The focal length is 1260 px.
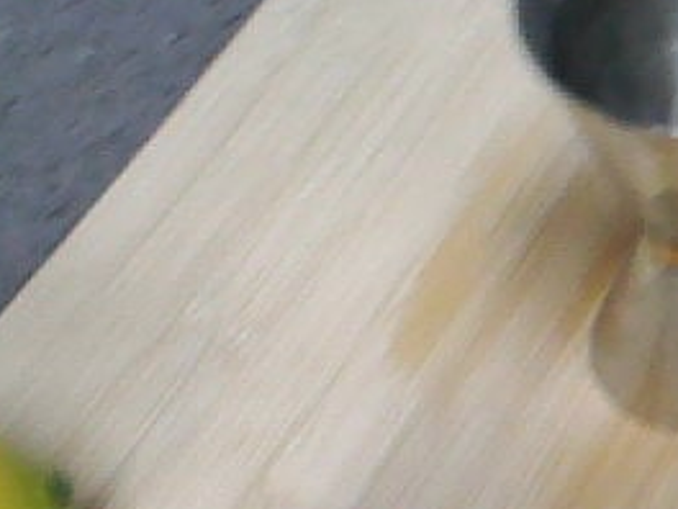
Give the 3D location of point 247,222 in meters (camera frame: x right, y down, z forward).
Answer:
(-0.021, -0.007, 0.304)

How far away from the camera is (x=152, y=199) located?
0.31 m

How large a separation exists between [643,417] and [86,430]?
0.12 meters

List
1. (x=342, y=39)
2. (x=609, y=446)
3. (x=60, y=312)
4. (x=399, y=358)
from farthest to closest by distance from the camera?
(x=342, y=39) > (x=60, y=312) > (x=399, y=358) > (x=609, y=446)

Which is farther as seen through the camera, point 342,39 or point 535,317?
point 342,39

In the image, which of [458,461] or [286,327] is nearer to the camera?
[458,461]

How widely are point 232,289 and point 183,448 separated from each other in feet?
0.13

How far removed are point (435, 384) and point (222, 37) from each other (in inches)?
5.19

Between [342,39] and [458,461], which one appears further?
[342,39]

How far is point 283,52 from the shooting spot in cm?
32.8

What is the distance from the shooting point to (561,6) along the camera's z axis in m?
0.19

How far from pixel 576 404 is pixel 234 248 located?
0.09 m

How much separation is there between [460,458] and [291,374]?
0.04 meters

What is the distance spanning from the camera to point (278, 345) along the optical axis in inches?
11.22

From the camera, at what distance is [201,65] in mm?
354

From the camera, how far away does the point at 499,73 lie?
312 mm

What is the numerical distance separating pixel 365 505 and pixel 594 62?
0.11m

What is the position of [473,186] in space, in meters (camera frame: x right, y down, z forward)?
(0.031, -0.016, 0.297)

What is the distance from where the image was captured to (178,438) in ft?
0.91

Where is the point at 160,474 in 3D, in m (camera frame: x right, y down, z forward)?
(-0.037, 0.047, 0.274)

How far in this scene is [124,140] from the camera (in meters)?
0.35

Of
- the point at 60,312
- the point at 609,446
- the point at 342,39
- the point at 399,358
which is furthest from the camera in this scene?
the point at 342,39

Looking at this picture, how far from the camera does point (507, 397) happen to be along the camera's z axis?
0.879 feet
